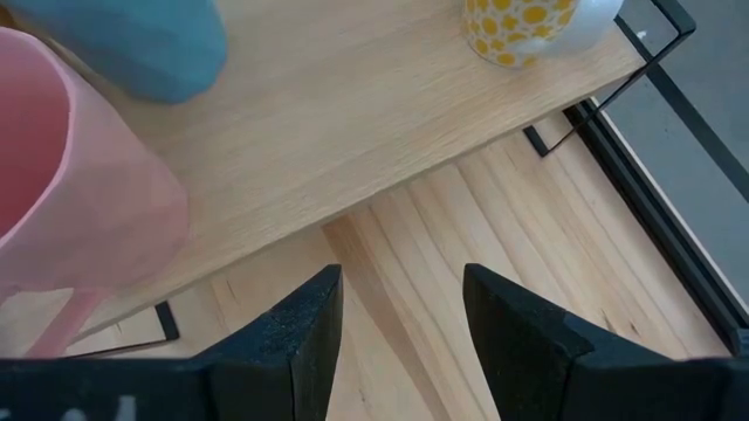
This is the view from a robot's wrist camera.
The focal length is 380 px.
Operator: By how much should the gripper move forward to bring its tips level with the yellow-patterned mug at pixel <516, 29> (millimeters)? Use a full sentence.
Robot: The along-axis distance from the fingertips to the yellow-patterned mug at pixel <516, 29> works out to 126 millimeters.
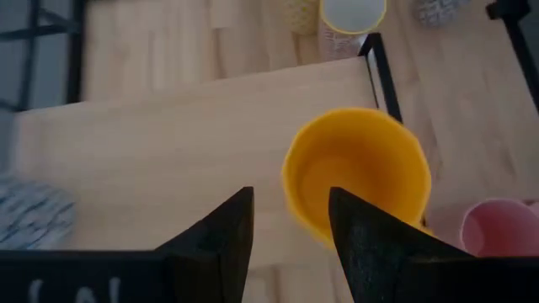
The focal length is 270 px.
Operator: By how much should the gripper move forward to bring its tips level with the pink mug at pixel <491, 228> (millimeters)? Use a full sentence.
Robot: The along-axis distance from the fingertips to the pink mug at pixel <491, 228> works out to 180 millimeters.
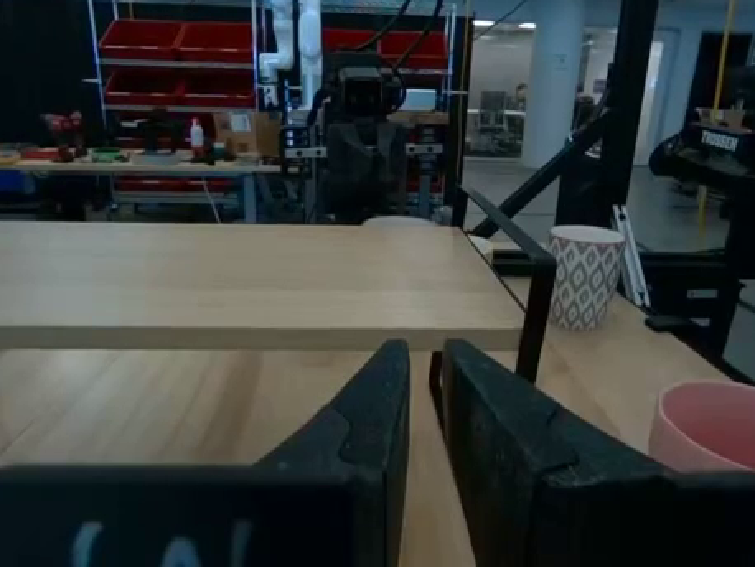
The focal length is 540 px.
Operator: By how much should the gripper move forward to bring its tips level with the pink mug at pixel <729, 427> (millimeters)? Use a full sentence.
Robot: The along-axis distance from the fingertips to the pink mug at pixel <729, 427> works out to 157 millimeters.
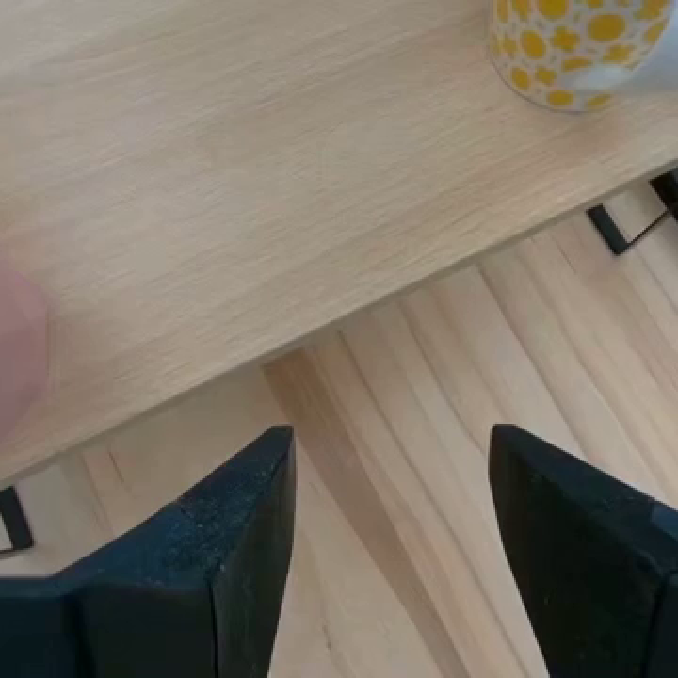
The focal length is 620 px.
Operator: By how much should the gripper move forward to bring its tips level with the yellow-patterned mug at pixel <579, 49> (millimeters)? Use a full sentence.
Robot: The along-axis distance from the fingertips to the yellow-patterned mug at pixel <579, 49> works out to 126 millimeters.
